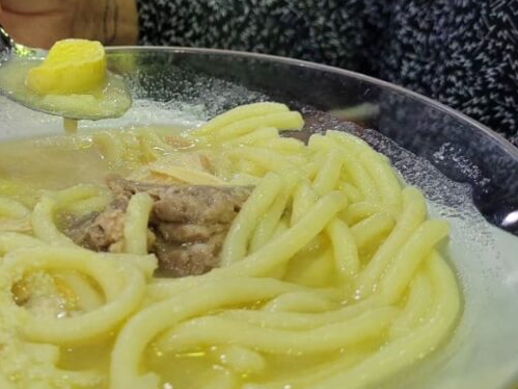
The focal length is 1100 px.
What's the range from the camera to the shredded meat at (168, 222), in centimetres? 31.0
